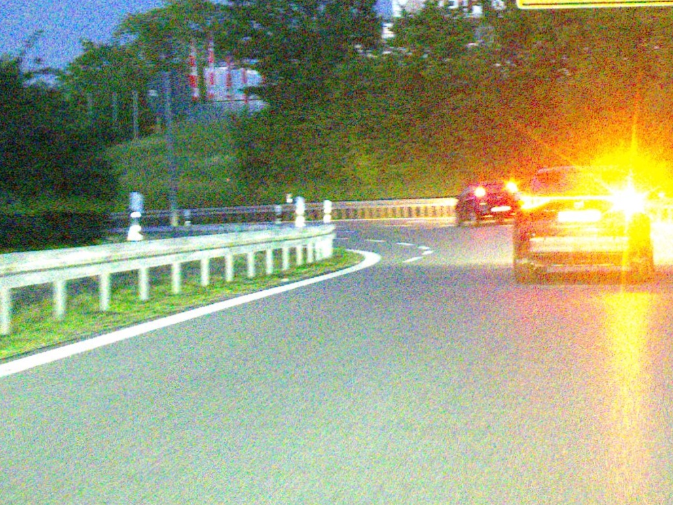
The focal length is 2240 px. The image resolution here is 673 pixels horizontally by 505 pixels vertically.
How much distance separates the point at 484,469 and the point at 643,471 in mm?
797

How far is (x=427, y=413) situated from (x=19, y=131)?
979 inches

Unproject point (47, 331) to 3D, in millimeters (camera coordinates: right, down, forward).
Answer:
(-2562, 690, 19979)

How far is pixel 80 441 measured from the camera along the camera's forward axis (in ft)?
40.3

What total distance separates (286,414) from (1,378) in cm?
326

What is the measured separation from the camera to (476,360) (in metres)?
17.3

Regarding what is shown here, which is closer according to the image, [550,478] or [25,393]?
[550,478]

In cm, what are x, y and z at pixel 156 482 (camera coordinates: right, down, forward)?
(-85, 108, 1069)

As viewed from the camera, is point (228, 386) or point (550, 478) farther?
point (228, 386)

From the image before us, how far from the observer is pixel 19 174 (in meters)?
38.1

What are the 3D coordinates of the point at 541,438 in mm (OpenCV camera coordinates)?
(1129, 1015, 12350)

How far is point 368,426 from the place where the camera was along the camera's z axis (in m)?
12.8

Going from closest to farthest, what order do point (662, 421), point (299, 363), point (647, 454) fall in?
point (647, 454) → point (662, 421) → point (299, 363)

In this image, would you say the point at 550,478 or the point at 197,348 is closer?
the point at 550,478

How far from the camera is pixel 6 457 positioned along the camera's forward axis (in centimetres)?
1158

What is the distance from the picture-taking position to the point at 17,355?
18.2 m

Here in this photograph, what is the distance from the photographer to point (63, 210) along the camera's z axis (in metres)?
38.4

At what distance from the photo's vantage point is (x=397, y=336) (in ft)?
64.8

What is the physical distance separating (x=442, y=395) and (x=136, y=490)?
4656 millimetres

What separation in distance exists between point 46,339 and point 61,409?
17.8 feet

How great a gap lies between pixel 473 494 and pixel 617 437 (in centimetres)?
237

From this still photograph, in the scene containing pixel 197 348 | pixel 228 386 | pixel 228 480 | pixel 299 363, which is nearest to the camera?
pixel 228 480

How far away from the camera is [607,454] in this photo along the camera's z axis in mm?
11680
